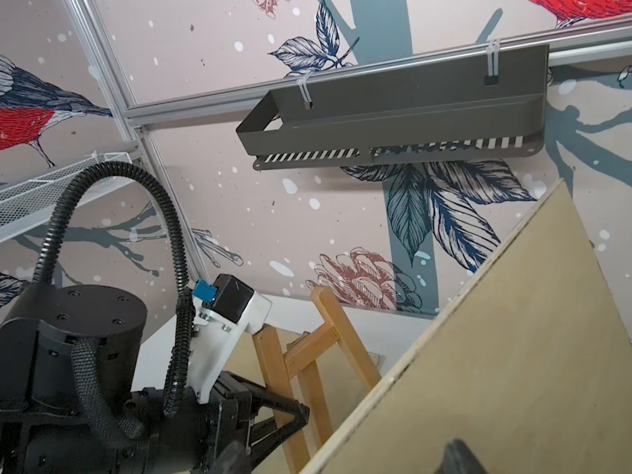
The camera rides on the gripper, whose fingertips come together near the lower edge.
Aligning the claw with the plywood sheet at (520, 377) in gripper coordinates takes 4.7 in to the right and 4.0 in down.
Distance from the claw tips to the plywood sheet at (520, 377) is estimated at 8.0 in.
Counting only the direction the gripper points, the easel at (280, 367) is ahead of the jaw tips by 7.3 in.
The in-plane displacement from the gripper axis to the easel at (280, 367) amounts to 2.3 in to the left and 5.7 in down.
